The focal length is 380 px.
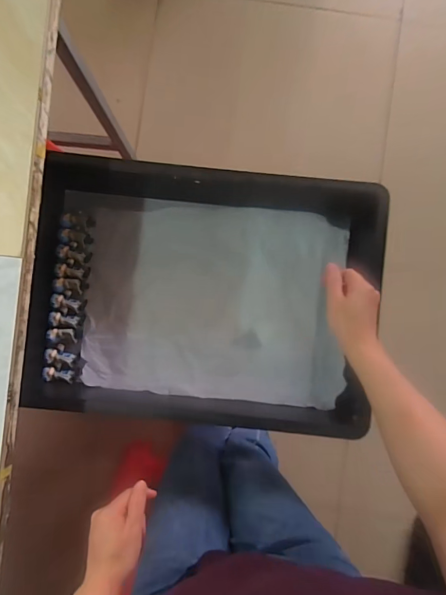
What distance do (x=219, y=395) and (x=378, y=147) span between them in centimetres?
102.2

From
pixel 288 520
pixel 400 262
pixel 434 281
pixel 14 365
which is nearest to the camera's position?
pixel 14 365

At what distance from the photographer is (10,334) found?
1.464 ft

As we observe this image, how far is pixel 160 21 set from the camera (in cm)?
130.0

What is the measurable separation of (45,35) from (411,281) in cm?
156.5

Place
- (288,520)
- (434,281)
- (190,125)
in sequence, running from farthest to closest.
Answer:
(434,281) → (190,125) → (288,520)

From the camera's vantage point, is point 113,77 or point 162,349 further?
point 113,77

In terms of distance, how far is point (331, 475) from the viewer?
1227mm

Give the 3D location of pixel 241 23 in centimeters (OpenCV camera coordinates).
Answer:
(6.2, -91.2, 128.9)

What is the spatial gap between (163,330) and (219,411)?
19.2cm

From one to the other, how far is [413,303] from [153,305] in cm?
133.1

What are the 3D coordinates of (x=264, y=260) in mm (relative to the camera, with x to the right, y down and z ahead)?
(79, -69, 719)

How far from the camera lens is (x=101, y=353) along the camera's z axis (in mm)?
705

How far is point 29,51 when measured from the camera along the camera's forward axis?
1.499ft

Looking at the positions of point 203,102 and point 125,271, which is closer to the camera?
point 125,271

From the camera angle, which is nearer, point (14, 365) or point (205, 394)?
point (14, 365)

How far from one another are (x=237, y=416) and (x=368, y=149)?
102.5 cm

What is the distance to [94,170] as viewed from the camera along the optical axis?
28.45 inches

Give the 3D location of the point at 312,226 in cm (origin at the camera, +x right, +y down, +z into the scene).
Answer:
(16.6, -13.0, 70.8)

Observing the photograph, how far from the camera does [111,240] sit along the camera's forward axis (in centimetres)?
72.7

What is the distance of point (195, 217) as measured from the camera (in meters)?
0.699

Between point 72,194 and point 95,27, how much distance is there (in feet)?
2.958

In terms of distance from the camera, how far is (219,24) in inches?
50.92
